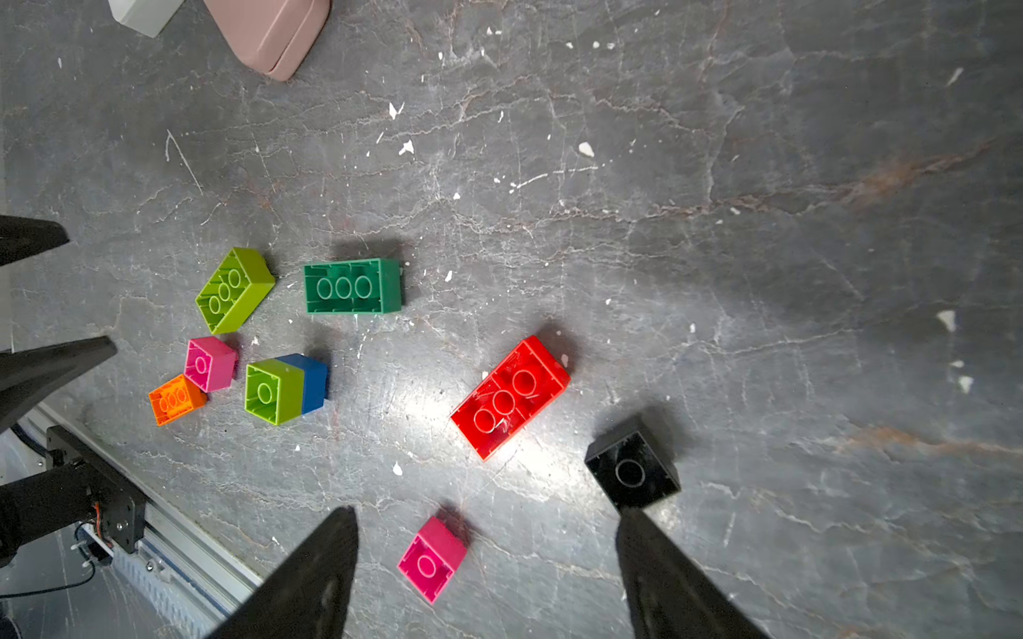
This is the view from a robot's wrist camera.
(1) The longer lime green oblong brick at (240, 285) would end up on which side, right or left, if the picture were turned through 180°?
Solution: right
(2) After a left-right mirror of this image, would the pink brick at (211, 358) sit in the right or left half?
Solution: right
